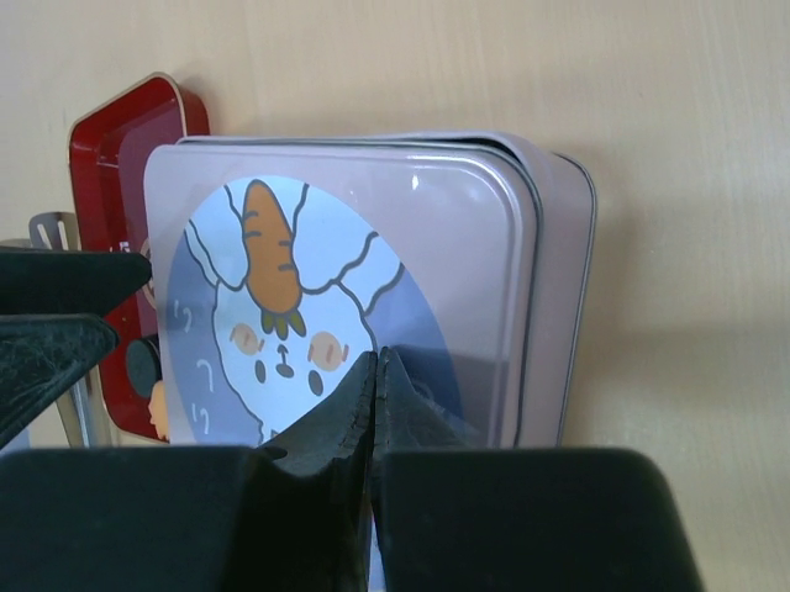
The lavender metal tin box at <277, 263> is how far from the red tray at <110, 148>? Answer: Just about 28 centimeters.
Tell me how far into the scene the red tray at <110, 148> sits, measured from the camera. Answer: 36 centimeters or so.
